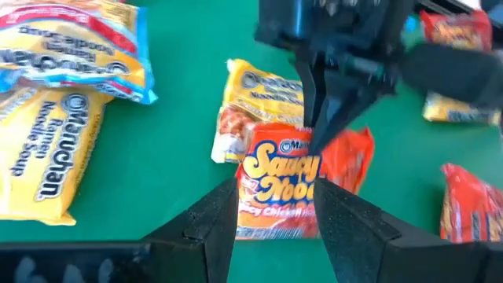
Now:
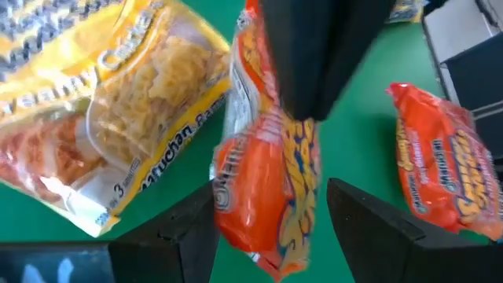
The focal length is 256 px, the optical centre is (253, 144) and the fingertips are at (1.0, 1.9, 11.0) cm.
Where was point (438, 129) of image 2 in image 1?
[478, 205]
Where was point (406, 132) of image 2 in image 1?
[451, 202]
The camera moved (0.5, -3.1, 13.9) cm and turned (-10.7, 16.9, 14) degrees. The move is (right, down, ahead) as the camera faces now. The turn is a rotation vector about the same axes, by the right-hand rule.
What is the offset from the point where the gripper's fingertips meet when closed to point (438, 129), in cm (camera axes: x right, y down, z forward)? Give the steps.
In image 1: (478, 205)
Lens distortion: small
Corrected for the turn = (478, 205) rotated by (10.7, -16.9, -14) degrees = (370, 112)
Parallax in x = 370 - 438 = -68 px
Pixels from centre = 370 - 253 = 117 px
Depth = (focal length × move right - pixels from centre × move ahead) / parallax = (256 × 0.5 - 117 × 13.9) / (-68) = (128 - 1626.3) / (-68) = -1498.3 / (-68) = 22.0 cm
Right of the camera ≈ 16.1 cm
Down from the camera ≈ -1.3 cm
From the fingertips = (right, down, depth) - fingertips = (16.1, -1.3, 22.0) - (1.0, 1.9, 11.0) = (15.1, -3.2, 11.0) cm
Would the fingertips close on that exact spot? no
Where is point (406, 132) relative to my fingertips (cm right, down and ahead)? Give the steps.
In image 1: (451, 202)
Lens distortion: small
Corrected for the turn = (451, 202) rotated by (10.7, -16.9, -14) degrees = (351, 115)
Parallax in x = 351 - 406 = -55 px
Pixels from centre = 351 - 253 = 98 px
Depth = (focal length × move right - pixels from centre × move ahead) / parallax = (256 × 0.5 - 98 × 13.9) / (-55) = (128 - 1362.2) / (-55) = -1234.2 / (-55) = 22.4 cm
Right of the camera ≈ 13.6 cm
Down from the camera ≈ -1.0 cm
From the fingertips = (right, down, depth) - fingertips = (13.6, -1.0, 22.4) - (1.0, 1.9, 11.0) = (12.6, -2.9, 11.4) cm
Would the fingertips close on that exact spot? no
